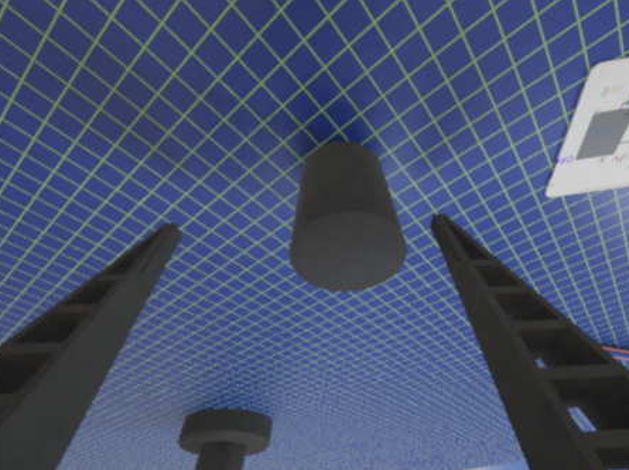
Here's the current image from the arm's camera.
**Question:** Is point x=420, y=257 inside 50 millimetres of the manipulator's finger tips?
**Answer:** Nope.

**Question:** Is the cylinder at x=345, y=220 at a distance of less than 40 millimetres from the tips of the gripper fingers?
**Answer:** Yep.

**Question:** How far does the arm still need to advance before the fingertips are even with point x=616, y=244? (Unit: millimetres) A rough figure will do. Reply in plain English.
**Answer:** The forward offset of point x=616, y=244 from the gripper's fingertips along the approach axis is 23 millimetres.

